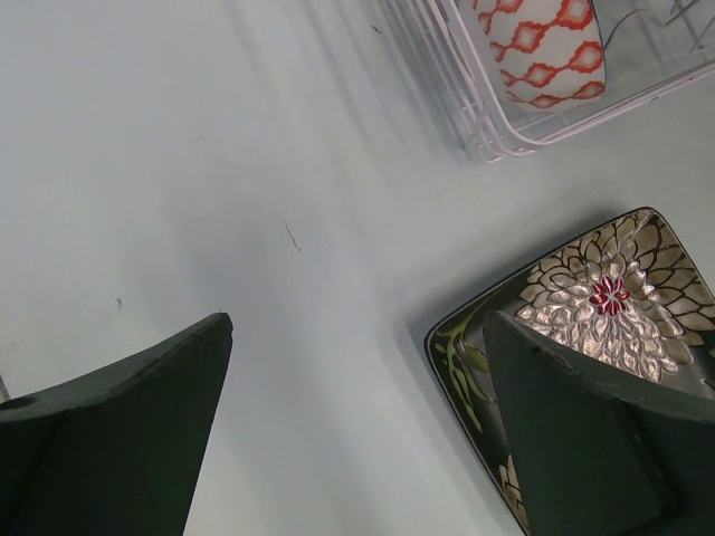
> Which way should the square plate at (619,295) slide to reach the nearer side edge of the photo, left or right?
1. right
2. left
1.
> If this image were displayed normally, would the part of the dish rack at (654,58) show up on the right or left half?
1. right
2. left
1.
